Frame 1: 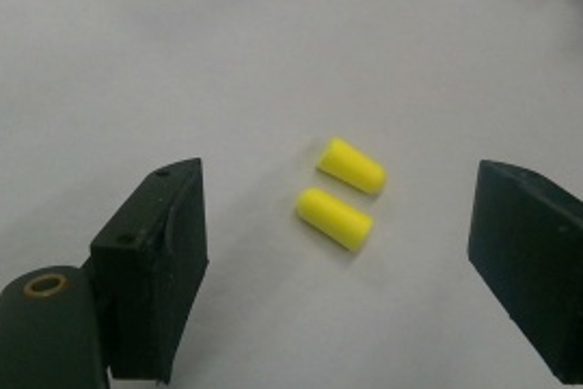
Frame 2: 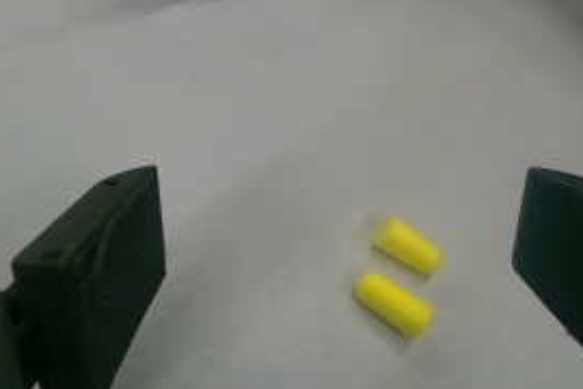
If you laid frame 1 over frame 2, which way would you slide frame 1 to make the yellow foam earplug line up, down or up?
Down.

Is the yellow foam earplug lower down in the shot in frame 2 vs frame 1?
Yes.

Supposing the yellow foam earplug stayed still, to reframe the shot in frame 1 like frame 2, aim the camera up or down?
Up.

